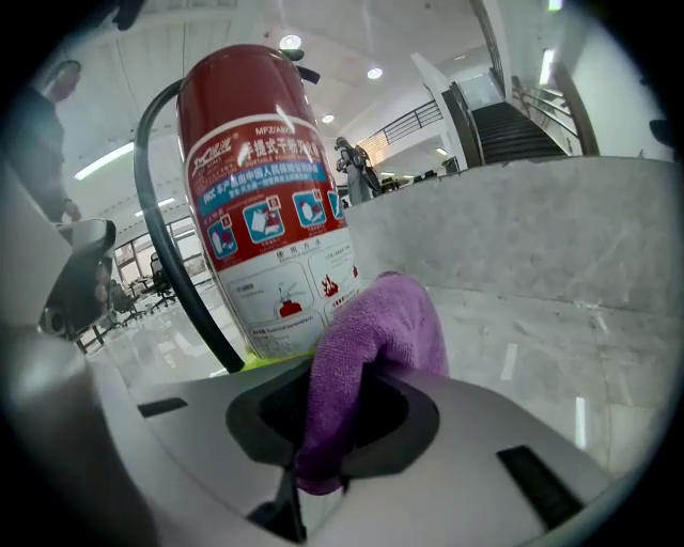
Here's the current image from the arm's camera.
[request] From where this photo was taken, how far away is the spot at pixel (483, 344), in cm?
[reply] 20.5 cm.
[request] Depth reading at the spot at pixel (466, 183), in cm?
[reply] 27.0 cm.
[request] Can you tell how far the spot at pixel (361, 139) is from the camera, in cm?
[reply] 563.7 cm.
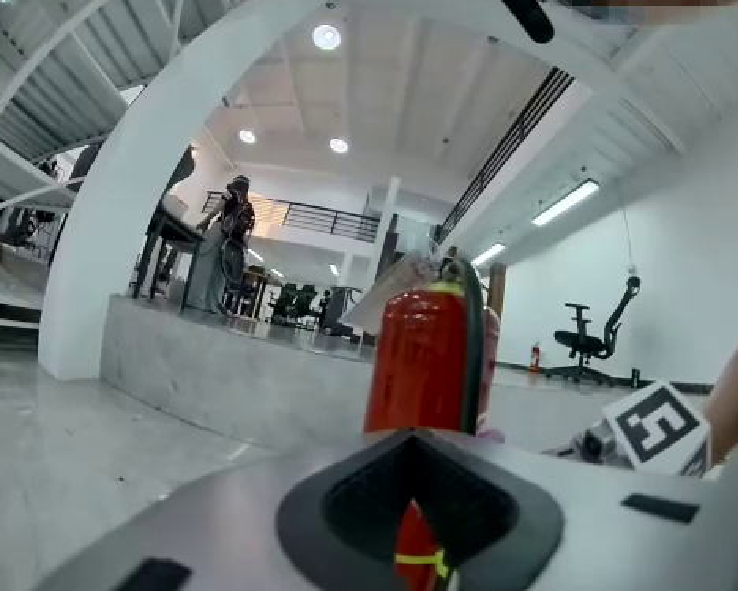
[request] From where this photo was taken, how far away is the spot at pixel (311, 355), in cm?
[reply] 60.8 cm.
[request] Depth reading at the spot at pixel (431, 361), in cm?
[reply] 18.9 cm.
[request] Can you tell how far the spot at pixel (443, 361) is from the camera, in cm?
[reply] 18.6 cm.
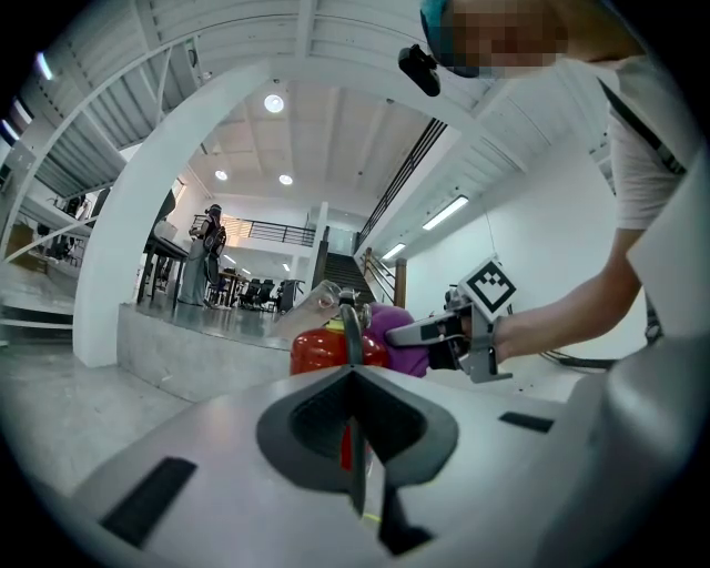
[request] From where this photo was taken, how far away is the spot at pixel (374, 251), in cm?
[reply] 528.8 cm.
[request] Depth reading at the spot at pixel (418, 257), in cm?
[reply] 434.7 cm.
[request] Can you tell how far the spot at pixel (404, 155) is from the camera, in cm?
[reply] 474.3 cm.
